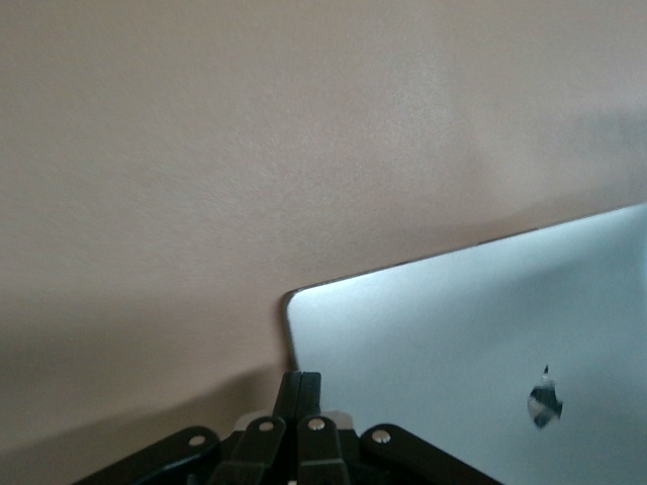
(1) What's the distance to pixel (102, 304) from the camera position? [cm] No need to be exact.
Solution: 16 cm
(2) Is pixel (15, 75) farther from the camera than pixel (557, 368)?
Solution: no
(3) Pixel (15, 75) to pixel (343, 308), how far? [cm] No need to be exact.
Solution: 17 cm
